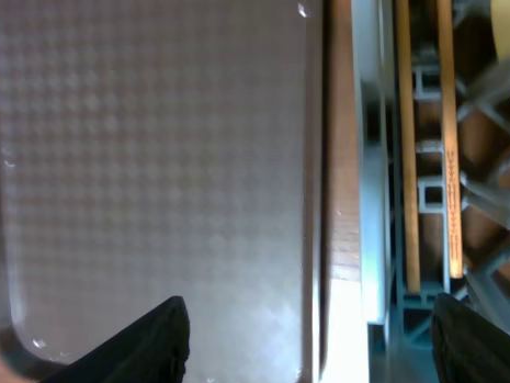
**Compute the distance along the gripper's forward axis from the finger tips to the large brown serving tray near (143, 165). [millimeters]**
The large brown serving tray near (143, 165) is 176 millimeters ahead.

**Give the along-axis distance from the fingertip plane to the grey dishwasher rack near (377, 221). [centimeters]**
Looks like 4.4 centimeters.

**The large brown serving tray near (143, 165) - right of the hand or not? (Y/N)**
N

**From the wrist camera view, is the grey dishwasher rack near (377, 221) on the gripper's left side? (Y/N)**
N

